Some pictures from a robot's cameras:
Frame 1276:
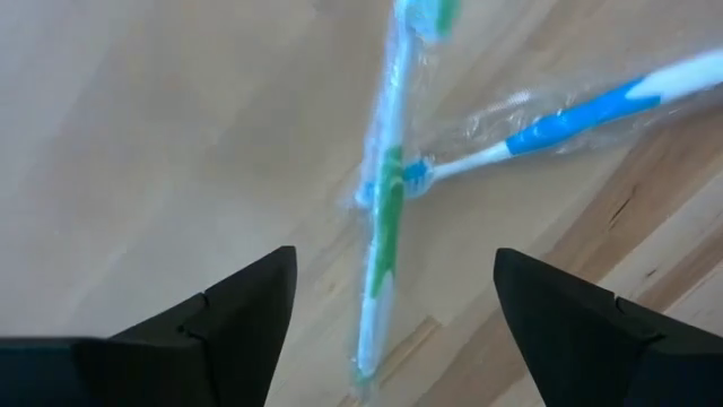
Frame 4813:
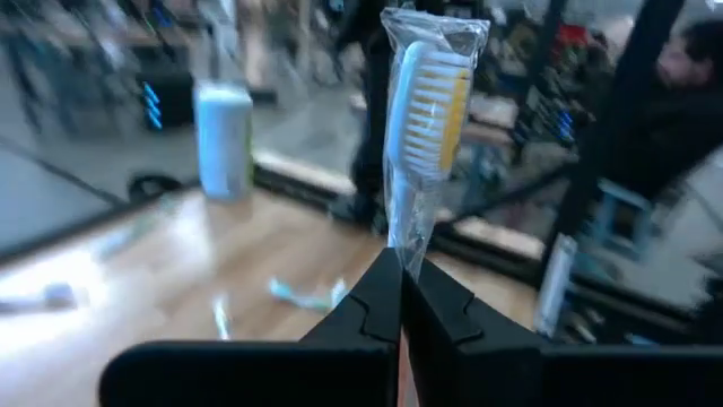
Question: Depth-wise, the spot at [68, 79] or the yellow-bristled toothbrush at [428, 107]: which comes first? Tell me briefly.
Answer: Going with the yellow-bristled toothbrush at [428, 107].

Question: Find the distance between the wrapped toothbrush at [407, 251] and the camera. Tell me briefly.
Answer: That's 103 millimeters.

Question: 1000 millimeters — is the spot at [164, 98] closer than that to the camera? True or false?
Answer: False

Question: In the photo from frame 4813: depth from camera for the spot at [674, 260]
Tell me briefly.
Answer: That's 2528 millimeters.

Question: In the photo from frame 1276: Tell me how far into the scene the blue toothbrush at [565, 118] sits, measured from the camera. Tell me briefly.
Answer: About 146 millimeters from the camera.

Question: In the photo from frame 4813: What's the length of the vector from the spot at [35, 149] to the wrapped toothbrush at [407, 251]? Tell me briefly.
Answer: I'd say 3771 millimeters.

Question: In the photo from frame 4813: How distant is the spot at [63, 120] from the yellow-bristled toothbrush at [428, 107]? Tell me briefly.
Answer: Approximately 4176 millimeters.

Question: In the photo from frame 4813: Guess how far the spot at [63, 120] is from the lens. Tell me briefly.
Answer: Somewhere near 3211 millimeters.

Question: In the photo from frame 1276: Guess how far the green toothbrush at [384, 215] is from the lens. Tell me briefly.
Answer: Roughly 138 millimeters from the viewpoint.

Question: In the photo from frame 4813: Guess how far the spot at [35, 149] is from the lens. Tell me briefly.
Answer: About 2823 millimeters.

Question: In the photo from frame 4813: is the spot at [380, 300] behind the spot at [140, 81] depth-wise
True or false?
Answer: False

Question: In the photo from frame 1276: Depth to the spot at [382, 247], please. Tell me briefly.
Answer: 143 millimeters from the camera.

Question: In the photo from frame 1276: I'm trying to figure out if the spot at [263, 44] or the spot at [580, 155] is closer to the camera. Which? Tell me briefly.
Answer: The spot at [263, 44] is closest.

